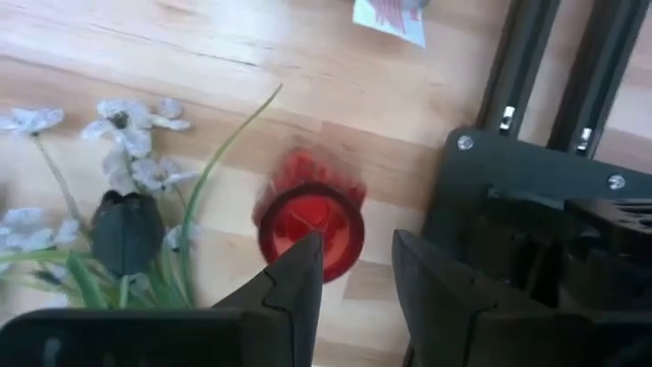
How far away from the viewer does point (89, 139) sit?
20.5 cm

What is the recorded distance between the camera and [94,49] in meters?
0.198

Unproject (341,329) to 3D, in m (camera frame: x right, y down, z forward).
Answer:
(0.011, 0.106, 0.243)

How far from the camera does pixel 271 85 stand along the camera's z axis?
0.689ft

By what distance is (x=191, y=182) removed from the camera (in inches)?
8.49

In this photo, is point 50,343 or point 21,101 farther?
point 21,101

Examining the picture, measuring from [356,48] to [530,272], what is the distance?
16.0 cm

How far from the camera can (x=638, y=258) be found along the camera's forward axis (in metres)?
0.095

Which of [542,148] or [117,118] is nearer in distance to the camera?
[117,118]

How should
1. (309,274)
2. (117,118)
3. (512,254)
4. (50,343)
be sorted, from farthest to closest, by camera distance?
(117,118) → (512,254) → (309,274) → (50,343)

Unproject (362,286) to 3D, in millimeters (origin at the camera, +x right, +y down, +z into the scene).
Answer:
(25, 73, 239)

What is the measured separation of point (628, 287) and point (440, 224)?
12.1 centimetres

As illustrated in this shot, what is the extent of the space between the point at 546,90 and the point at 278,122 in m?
0.180

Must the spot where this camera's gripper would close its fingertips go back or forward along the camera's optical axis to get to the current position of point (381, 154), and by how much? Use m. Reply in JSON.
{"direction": "forward", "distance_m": 0.115}

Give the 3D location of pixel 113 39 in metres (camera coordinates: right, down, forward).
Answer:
(-0.129, -0.088, 0.198)

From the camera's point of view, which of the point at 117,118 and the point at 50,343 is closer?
the point at 50,343

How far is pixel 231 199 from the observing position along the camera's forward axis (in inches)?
8.66

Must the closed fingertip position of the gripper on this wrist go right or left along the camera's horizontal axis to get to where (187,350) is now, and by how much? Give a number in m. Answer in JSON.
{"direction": "left", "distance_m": 0.026}

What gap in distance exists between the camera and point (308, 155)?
22.0 centimetres

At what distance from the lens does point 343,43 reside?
0.210 meters

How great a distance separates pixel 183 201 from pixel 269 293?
0.174 m

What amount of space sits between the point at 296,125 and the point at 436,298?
0.532ft

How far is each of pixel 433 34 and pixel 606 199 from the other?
157 mm

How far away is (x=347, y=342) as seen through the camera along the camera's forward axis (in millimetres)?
246

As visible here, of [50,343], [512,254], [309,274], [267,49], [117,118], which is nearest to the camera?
[50,343]

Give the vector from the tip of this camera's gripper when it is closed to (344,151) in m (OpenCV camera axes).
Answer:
(0.001, -0.041, 0.112)

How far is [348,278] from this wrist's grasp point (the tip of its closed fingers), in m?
0.137
